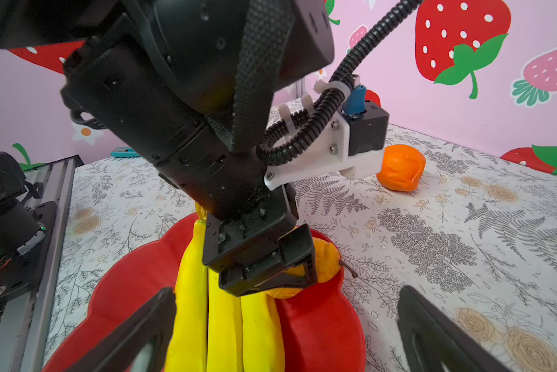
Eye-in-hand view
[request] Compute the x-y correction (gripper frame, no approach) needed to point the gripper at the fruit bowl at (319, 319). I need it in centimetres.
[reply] right by 3.1, then down by 12.2
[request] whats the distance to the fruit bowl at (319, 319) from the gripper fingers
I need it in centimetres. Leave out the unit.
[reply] 14.3
